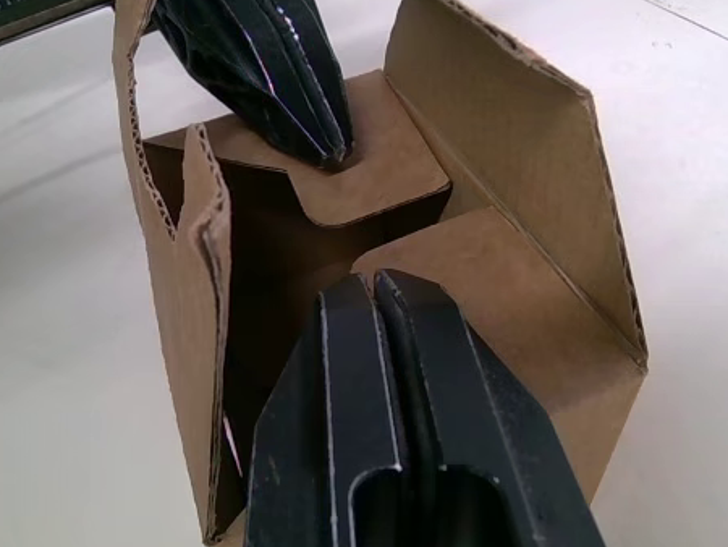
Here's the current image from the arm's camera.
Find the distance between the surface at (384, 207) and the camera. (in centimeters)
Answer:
~13.3 centimeters.
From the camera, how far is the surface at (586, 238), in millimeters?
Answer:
~105 millimeters.
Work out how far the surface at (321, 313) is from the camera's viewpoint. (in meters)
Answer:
~0.079 meters.
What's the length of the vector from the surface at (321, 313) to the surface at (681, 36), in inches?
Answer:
~10.5 inches.
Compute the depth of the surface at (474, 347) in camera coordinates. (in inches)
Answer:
~2.9 inches.
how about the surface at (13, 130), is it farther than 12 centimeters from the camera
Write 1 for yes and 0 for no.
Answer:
1
